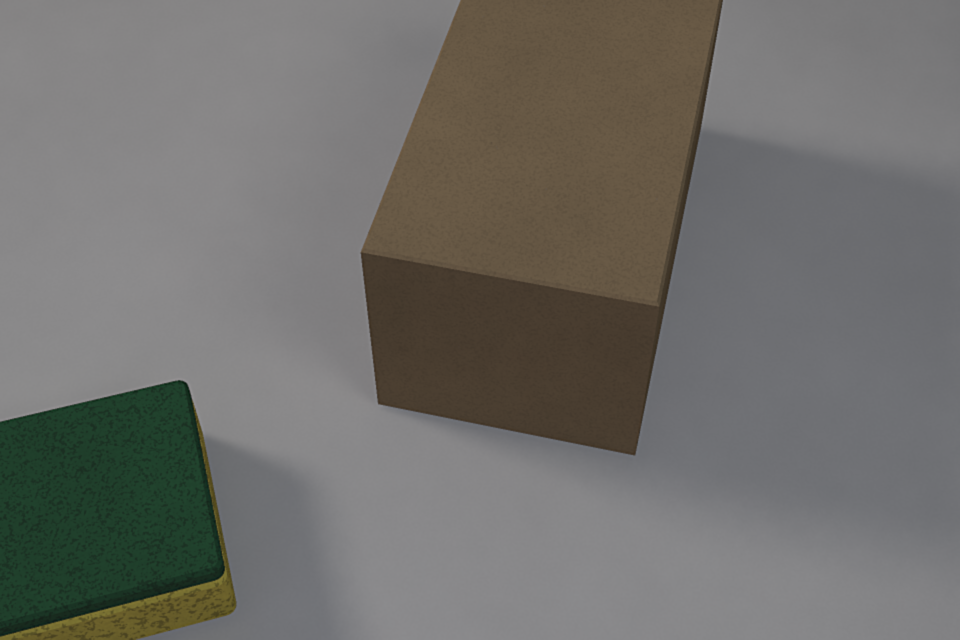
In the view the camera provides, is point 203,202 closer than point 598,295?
No

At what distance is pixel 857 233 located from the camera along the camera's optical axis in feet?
1.38

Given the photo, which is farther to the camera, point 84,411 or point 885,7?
point 885,7

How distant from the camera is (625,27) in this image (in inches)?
14.97

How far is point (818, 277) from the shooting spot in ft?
1.35

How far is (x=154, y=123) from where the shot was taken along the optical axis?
17.89 inches

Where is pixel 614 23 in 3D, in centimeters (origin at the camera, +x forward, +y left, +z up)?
(38.1, -3.9, 8.5)

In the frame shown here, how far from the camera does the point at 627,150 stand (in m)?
0.35

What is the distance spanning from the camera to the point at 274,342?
1.298 ft

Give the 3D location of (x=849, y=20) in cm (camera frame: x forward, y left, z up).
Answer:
(48.7, -13.6, 11.0)

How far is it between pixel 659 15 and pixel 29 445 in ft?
0.69

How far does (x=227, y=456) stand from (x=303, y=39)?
0.587ft

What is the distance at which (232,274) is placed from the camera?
412mm

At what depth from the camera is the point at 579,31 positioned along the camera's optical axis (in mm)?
379

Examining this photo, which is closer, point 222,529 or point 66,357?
point 222,529

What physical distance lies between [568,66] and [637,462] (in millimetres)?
112

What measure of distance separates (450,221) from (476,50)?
6.6 centimetres
